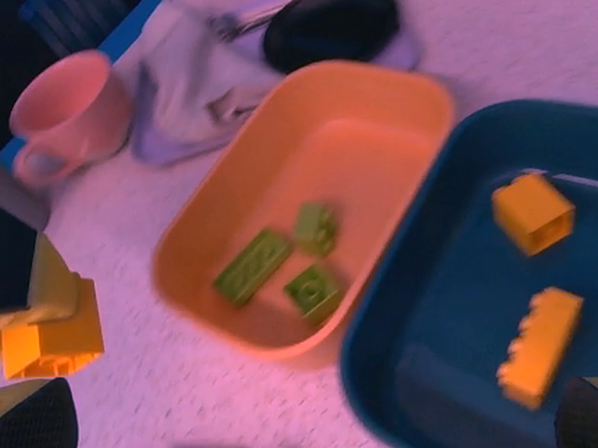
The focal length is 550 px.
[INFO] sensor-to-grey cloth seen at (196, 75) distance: 0.57 metres
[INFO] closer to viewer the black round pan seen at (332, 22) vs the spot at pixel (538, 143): The spot at pixel (538, 143)
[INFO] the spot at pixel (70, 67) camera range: 0.59 metres
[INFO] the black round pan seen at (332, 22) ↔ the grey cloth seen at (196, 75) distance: 0.15 metres
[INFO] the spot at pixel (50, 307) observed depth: 0.23 metres
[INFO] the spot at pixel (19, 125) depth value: 0.56 metres
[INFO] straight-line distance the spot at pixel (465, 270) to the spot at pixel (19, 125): 0.46 metres
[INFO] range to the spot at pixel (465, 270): 0.38 metres
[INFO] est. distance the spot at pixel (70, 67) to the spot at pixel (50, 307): 0.44 metres
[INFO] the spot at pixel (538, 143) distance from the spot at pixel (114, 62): 0.54 metres
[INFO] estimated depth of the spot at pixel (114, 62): 0.70 metres
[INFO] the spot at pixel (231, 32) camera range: 0.63 metres
